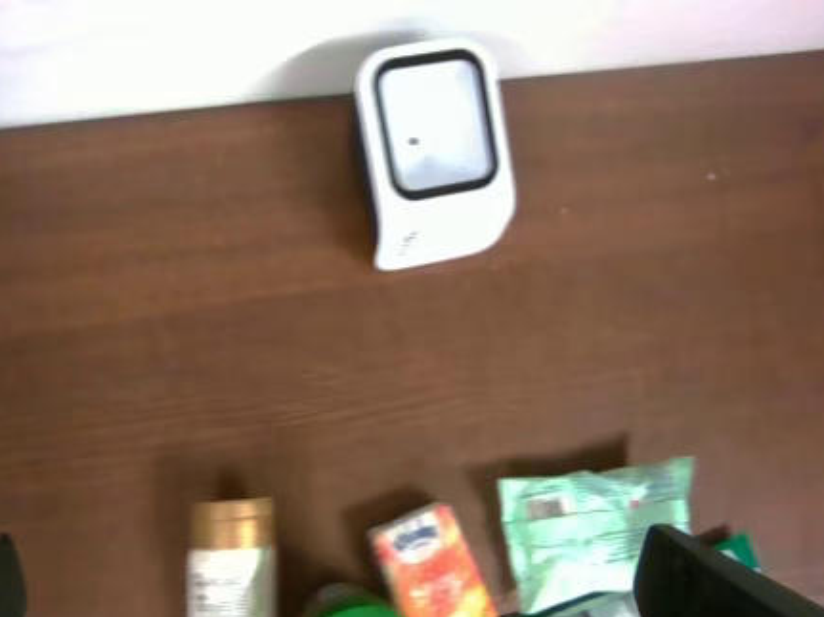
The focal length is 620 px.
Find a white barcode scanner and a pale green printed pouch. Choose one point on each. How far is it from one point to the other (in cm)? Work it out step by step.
White barcode scanner: at (433, 125), depth ≈ 38.2 cm
Pale green printed pouch: at (582, 514), depth ≈ 38.7 cm
Difference in the image plane ≈ 26.0 cm
Depth difference = 38.7 - 38.2 = 0.5 cm
Straight-line distance = √(difference in the image plane² + depth difference²) = √(26.0² + 0.5²) = 26.0 cm
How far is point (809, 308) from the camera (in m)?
0.469
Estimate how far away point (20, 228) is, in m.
0.422
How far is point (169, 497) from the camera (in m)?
0.391
